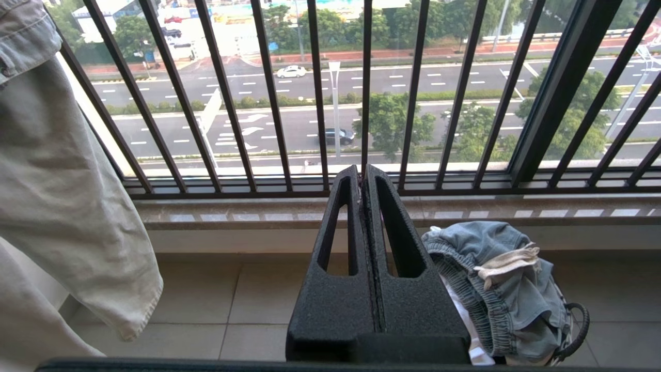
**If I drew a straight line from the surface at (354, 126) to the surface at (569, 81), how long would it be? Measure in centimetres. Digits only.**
65.9

